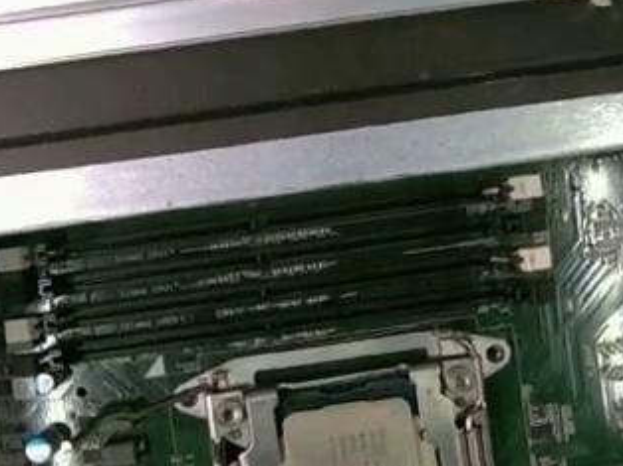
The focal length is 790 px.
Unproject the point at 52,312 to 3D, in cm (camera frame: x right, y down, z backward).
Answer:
(-7.6, 2.3, -23.3)

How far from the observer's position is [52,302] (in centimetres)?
23.3

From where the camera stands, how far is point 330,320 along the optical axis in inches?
9.41

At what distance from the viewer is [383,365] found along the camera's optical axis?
0.239 metres

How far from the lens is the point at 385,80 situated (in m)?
0.089

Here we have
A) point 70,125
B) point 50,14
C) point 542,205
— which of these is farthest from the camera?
point 50,14

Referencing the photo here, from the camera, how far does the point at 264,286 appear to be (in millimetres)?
239

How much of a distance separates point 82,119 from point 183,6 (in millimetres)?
190

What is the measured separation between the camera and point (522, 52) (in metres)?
0.089

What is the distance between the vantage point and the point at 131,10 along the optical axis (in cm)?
26.7

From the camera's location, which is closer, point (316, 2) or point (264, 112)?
point (264, 112)

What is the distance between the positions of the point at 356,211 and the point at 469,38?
0.493 ft

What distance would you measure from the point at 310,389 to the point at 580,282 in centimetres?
8.9

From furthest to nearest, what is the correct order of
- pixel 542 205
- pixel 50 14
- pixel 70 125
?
1. pixel 50 14
2. pixel 542 205
3. pixel 70 125

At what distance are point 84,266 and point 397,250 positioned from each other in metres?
0.094

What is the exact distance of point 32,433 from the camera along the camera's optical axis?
243 mm

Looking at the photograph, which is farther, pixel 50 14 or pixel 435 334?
pixel 50 14

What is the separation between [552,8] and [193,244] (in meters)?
0.166

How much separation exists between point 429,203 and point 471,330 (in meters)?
0.041

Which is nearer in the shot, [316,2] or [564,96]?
[564,96]

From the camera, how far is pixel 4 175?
0.090 metres

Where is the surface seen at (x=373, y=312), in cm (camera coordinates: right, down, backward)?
(1.9, 2.4, -23.9)

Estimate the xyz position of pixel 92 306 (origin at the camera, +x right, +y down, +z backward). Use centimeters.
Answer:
(-6.5, 2.2, -23.9)
